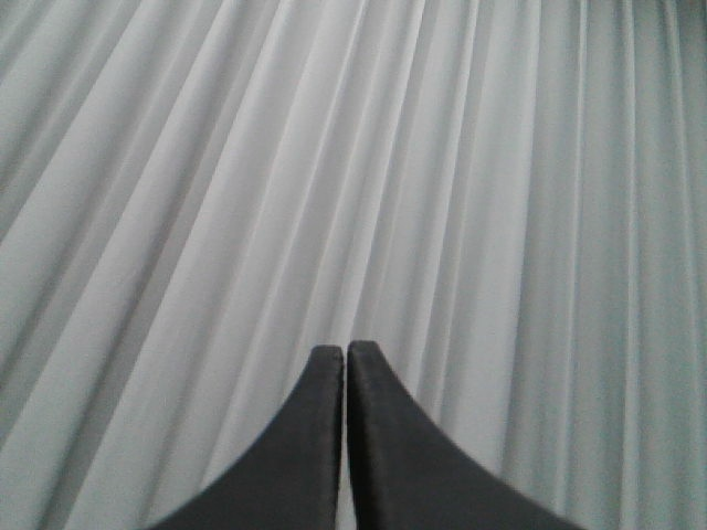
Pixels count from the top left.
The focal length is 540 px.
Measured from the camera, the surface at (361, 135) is 115.7 cm away.
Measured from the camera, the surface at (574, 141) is 128.9 cm away.
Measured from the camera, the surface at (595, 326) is 113.8 cm away.
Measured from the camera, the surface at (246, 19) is 120.5 cm away.
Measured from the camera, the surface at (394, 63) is 125.8 cm away.
